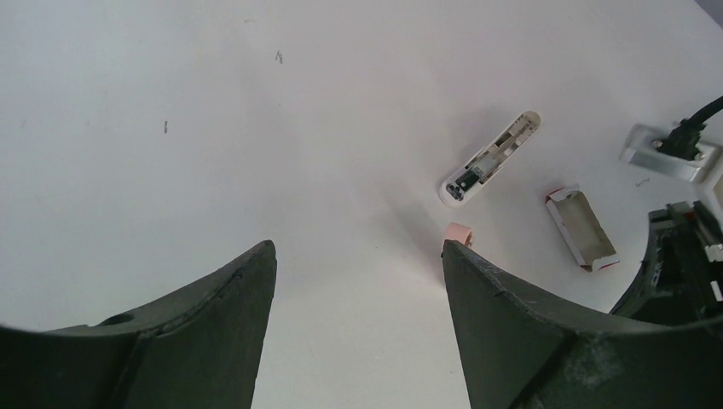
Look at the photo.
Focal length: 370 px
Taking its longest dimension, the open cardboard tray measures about 8 cm.
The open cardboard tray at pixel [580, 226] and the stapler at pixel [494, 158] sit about 11 cm from each other.
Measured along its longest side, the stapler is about 11 cm.
